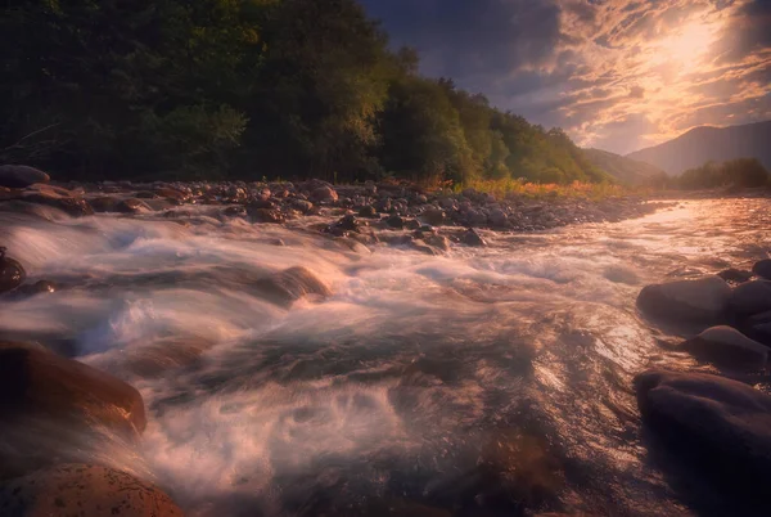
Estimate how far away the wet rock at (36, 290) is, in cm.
367.4
